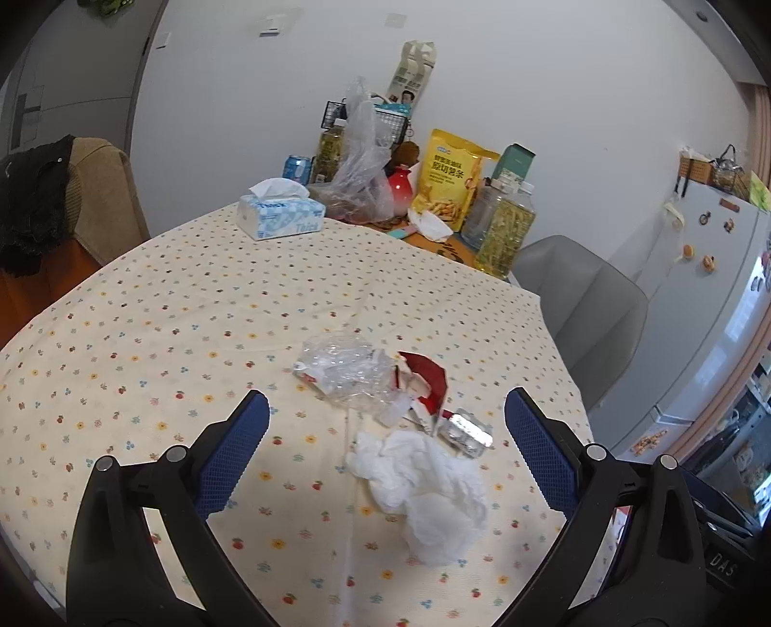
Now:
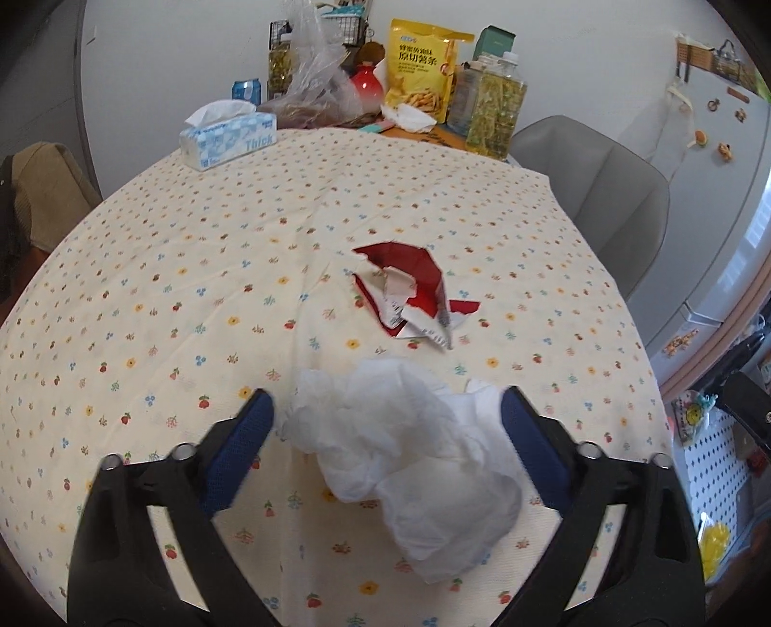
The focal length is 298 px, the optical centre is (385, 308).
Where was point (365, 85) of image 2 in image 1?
[398, 187]
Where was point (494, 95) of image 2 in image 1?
[507, 221]
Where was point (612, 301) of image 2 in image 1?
[573, 407]
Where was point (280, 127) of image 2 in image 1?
[324, 216]
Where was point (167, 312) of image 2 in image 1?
[241, 367]
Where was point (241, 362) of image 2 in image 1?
[306, 418]
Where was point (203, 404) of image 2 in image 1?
[276, 442]
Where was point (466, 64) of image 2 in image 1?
[488, 179]
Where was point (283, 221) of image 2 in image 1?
[333, 314]
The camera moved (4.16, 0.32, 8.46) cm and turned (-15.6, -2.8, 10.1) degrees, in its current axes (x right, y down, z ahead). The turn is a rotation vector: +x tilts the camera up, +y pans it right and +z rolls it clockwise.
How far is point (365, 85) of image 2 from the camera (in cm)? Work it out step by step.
Match in image 1: (398, 187)
Lens distortion: too large to triangulate
Depth by eye ≈ 53.7 cm
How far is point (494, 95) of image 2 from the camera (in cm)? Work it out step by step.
Match in image 1: (507, 221)
Lens distortion: too large to triangulate
Depth by eye ≈ 40.1 cm
